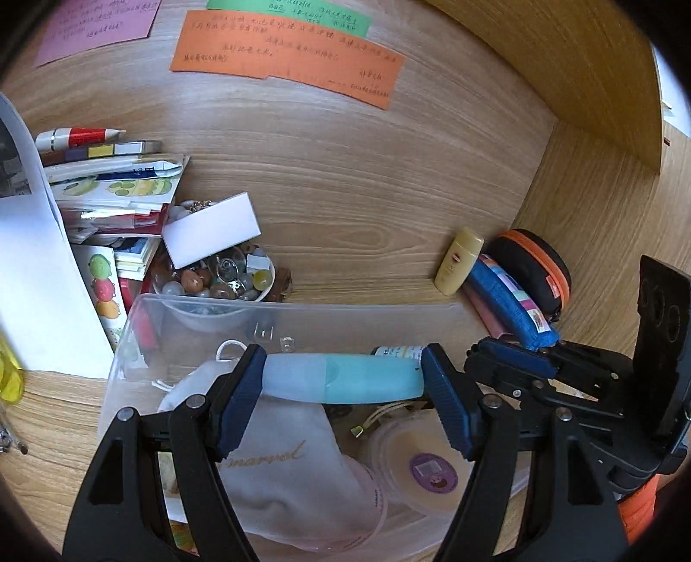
(1) Is it point (317, 78) or point (473, 375) that's farther from the camera?
Solution: Point (317, 78) is more distant.
(2) I'm wondering how far point (317, 78) is from point (473, 375).
Solution: roughly 263 mm
(3) i need the depth for point (366, 80)
Solution: 200 mm or so.
